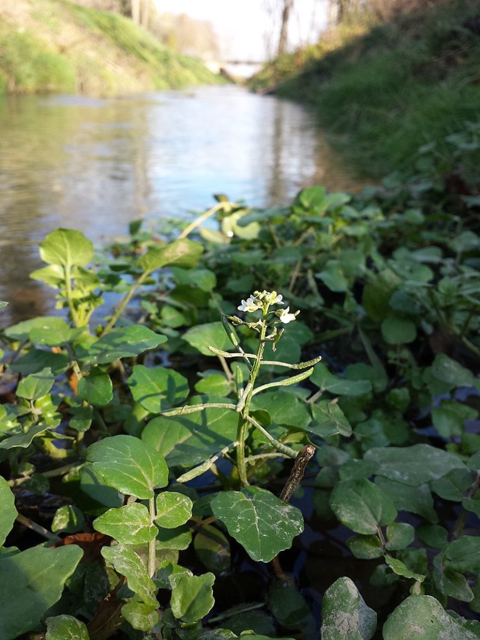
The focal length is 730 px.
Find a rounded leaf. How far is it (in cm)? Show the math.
Location: (258, 521)
Endpoints: (214, 498), (292, 539)
Size in the image = √((292 - 214)² + (539 - 498)²) = 88 px
Actual size ≈ 3.5 cm
Depth = focal length · actual size / size in the image = 730 · 3.5 / 88 = 29.0 cm
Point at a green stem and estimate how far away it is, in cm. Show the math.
Location: (247, 407)
Endpoints: (242, 484), (264, 311)
Size in the image = √((264 - 242)² + (484 - 311)²) = 174 px
Actual size ≈ 7.2 cm
Depth = focal length · actual size / size in the image = 730 · 7.2 / 174 = 30.2 cm
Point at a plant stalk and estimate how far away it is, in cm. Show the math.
Location: (152, 541)
Endpoints: (151, 577), (154, 496)
Size in the image = √((154 - 151)² + (577 - 496)²) = 81 px
Actual size ≈ 3.2 cm
Depth = focal length · actual size / size in the image = 730 · 3.2 / 81 = 28.8 cm
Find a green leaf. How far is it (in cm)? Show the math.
Location: (412, 463)
Endpoints: (364, 457), (464, 464)
Size in the image = √((464 - 364)² + (464 - 457)²) = 100 px
Actual size ≈ 4.8 cm
Depth = focal length · actual size / size in the image = 730 · 4.8 / 100 = 35.0 cm
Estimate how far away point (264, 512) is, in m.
0.292
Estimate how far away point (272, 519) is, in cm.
28.9
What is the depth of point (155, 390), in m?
0.361
